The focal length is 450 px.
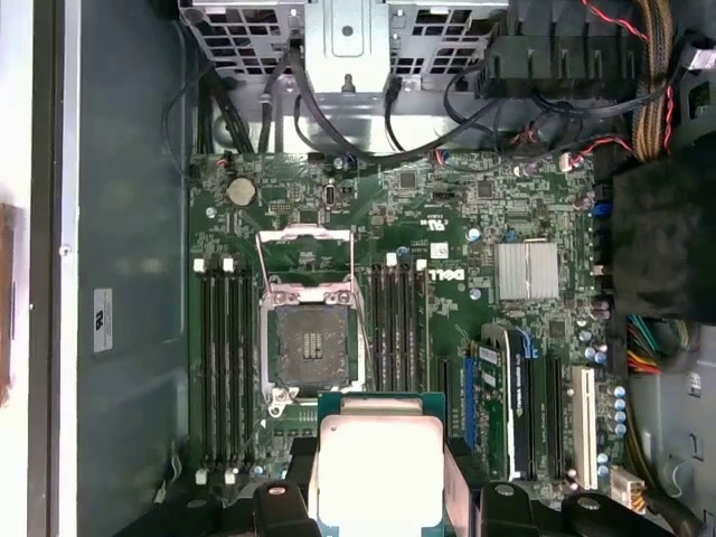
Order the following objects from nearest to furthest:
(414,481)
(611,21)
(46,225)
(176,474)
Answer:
(414,481) → (46,225) → (611,21) → (176,474)

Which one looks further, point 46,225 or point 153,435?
point 153,435

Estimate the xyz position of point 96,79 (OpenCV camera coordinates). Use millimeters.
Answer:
(-118, -88, 199)

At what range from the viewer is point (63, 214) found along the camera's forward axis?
0.18 m

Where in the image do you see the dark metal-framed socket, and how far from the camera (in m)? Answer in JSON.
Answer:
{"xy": [311, 345], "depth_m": 0.324}

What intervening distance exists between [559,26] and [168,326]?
309 millimetres

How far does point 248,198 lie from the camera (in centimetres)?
32.3

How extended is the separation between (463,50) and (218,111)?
0.19m

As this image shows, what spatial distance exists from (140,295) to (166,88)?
0.14 m

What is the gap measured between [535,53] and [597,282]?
0.17 meters

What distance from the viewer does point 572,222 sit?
333 millimetres

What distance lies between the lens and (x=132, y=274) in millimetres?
244

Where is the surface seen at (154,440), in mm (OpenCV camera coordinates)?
(-126, 105, 277)

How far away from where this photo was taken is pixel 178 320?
312 mm

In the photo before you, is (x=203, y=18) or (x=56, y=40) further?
(x=203, y=18)

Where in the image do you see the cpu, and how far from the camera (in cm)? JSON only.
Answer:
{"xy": [382, 465], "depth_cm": 14.7}

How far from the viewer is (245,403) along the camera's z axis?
0.32 meters

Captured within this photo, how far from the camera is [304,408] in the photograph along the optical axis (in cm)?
32.3

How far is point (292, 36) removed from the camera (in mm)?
282
